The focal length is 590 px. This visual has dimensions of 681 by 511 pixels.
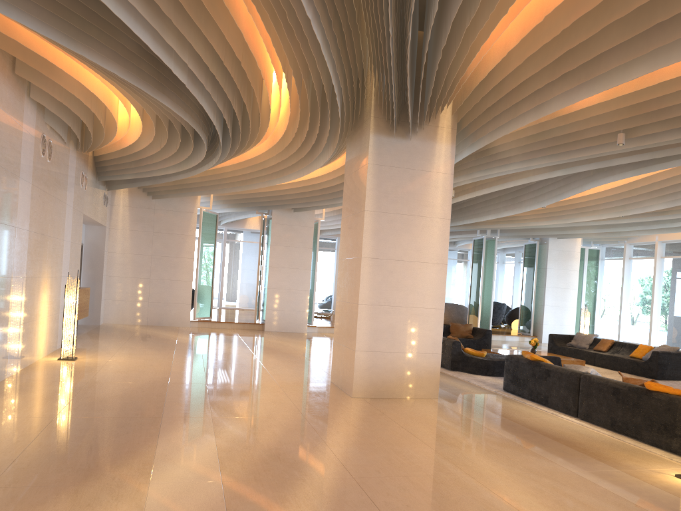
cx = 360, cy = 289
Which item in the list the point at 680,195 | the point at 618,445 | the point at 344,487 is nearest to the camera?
the point at 344,487

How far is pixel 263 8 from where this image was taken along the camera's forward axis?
5544 millimetres

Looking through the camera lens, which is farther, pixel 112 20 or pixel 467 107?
pixel 467 107

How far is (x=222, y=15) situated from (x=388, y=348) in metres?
4.49

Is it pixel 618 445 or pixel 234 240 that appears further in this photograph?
pixel 234 240

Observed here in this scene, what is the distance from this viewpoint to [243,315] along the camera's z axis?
66.7 ft

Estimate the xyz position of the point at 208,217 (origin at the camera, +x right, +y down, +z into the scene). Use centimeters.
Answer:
(-445, -209, 1723)

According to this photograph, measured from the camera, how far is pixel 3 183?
7.00 metres

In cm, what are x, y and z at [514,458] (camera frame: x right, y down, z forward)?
(142, 156, 546)

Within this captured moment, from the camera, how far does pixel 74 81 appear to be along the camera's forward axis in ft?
26.4

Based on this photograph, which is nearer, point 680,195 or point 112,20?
point 112,20

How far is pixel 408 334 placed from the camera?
806 centimetres

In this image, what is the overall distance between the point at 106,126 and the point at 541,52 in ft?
29.3

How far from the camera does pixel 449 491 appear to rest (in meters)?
4.43

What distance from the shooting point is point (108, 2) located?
4519 mm

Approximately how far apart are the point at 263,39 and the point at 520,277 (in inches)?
850

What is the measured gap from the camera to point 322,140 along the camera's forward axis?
30.6ft

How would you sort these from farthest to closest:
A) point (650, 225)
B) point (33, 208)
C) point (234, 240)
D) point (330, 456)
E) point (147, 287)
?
point (234, 240)
point (147, 287)
point (650, 225)
point (33, 208)
point (330, 456)

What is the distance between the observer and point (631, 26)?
482 centimetres

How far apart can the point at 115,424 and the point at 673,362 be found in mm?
10614

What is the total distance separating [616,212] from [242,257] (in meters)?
15.2

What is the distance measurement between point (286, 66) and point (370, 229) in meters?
2.29

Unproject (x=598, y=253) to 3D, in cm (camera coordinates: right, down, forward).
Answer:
(834, -128, 2074)
